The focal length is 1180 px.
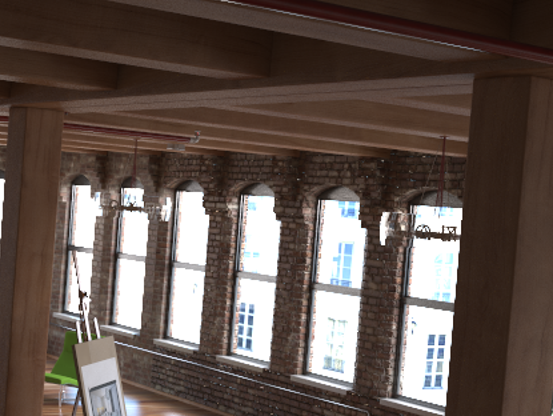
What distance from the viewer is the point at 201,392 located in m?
14.6

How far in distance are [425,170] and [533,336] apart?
7112 mm

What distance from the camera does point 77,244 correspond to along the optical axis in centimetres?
1778

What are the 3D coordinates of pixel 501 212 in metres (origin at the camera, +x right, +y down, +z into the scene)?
(0.86, 0.02, 4.64)

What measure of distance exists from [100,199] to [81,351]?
4539 millimetres

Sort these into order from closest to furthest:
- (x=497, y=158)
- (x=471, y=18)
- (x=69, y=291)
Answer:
(x=471, y=18) < (x=497, y=158) < (x=69, y=291)

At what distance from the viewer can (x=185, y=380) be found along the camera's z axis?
14874 mm

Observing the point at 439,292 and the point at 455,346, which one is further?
the point at 439,292

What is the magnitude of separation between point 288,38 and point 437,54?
4.05 feet

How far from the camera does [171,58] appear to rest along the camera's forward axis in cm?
532

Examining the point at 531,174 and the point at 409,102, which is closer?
the point at 531,174

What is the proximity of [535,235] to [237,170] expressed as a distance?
9.69m

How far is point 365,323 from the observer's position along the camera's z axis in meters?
12.3

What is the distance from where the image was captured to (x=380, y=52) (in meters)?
5.06

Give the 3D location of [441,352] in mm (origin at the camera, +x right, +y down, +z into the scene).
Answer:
(1609, 1417, 11656)

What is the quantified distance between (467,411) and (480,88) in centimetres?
128

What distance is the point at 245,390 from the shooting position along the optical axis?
45.5 feet

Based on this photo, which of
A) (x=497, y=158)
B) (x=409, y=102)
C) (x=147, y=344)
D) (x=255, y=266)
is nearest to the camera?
(x=497, y=158)

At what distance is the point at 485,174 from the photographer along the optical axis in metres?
4.71

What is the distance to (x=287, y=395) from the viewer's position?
521 inches

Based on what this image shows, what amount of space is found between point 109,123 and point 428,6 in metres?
6.21

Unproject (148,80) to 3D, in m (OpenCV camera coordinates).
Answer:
(-0.71, -0.71, 6.55)

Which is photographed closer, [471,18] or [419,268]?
[471,18]
